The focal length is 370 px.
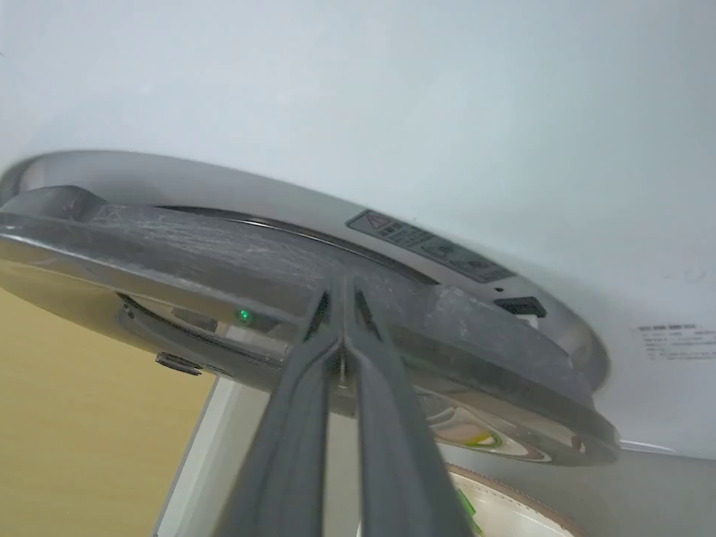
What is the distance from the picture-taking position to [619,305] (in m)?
0.153

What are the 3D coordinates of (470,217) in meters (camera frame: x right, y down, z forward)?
(0.038, -0.018, 0.128)

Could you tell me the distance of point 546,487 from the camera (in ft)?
1.795

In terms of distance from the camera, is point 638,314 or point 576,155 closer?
point 576,155

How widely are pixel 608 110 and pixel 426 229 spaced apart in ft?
0.212

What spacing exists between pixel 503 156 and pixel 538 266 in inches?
2.25

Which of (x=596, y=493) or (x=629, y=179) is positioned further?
(x=596, y=493)

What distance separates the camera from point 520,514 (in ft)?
1.589

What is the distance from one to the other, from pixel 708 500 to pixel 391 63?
25.28 inches

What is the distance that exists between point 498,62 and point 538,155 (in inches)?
1.16

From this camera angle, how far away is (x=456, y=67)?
0.285 ft

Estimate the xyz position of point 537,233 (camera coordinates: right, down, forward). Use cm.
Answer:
(6.1, -1.2, 12.8)

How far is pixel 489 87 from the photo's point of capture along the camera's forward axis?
8.9 cm

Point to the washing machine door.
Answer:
(277, 253)

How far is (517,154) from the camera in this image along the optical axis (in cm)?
10.3

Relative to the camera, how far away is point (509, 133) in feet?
0.321

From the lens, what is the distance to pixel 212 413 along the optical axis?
114.3cm

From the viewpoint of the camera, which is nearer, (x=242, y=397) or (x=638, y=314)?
(x=638, y=314)
